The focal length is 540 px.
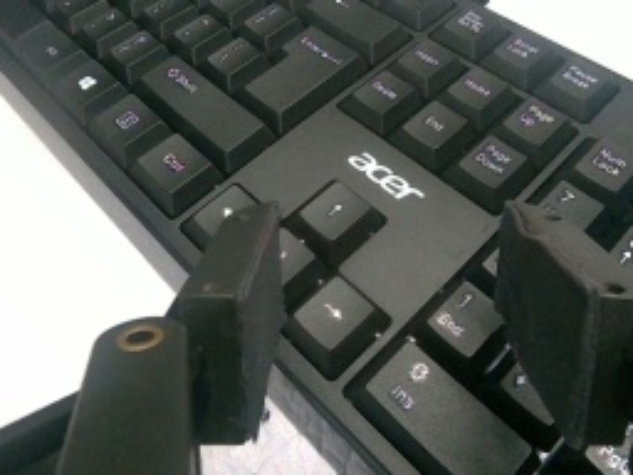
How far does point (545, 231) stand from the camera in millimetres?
83

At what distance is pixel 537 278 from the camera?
0.081m

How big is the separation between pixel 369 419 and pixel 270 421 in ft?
0.089

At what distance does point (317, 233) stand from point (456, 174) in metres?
0.039

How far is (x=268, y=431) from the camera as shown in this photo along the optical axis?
125mm

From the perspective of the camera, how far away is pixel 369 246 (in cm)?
13.1

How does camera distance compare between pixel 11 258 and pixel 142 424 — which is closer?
pixel 142 424

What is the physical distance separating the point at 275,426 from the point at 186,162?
0.072m

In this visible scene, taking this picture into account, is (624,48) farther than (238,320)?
Yes

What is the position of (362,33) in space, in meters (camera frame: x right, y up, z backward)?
(0.014, 0.064, -0.165)

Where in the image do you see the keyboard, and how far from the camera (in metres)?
(315, 68), 0.159 metres

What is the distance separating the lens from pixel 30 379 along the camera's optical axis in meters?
0.138

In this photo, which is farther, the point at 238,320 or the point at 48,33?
the point at 48,33

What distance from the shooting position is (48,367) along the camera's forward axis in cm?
13.9

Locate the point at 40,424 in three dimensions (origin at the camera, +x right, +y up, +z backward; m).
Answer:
(-0.031, -0.021, -0.064)

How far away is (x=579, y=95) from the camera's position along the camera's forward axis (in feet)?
0.470

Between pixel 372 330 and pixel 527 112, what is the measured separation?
0.243 ft

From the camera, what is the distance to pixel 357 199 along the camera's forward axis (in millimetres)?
135
